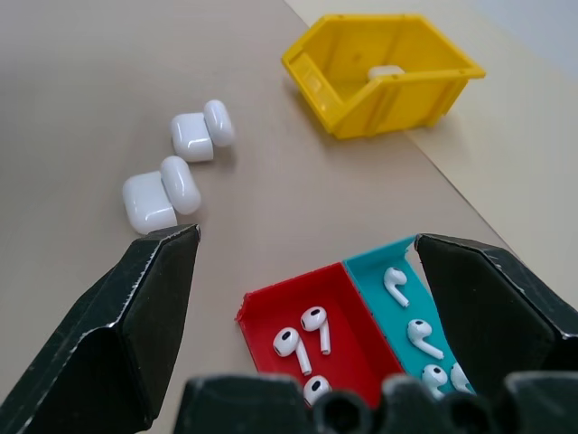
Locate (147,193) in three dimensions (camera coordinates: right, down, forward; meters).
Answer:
(-0.096, -0.015, 0.251)

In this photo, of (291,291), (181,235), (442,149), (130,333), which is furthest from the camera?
(442,149)

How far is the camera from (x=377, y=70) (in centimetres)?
41.5

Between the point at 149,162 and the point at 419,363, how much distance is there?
25.0 cm

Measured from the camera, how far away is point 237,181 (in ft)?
0.98

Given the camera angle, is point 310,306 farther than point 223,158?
No

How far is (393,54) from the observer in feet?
1.40

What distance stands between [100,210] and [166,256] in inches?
8.40

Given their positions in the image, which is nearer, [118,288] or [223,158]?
[118,288]

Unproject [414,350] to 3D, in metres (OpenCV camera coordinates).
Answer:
(0.088, 0.091, 0.239)

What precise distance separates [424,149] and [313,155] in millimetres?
128

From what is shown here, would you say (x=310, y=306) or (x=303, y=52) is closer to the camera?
(x=310, y=306)

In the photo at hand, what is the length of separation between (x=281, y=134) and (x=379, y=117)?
0.10 metres

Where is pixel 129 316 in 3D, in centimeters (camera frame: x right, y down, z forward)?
(-2.5, 1.7, 5.9)

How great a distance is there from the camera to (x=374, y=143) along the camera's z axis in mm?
368

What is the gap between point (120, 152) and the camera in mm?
292

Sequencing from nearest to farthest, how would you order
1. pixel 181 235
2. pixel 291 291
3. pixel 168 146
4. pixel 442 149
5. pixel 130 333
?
pixel 130 333 → pixel 181 235 → pixel 291 291 → pixel 168 146 → pixel 442 149

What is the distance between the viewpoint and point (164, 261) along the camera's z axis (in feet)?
0.24

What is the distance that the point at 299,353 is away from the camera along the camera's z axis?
217 mm

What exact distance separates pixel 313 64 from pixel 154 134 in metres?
0.17

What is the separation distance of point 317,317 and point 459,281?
155 mm

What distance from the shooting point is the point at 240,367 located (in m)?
0.21

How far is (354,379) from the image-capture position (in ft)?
0.72
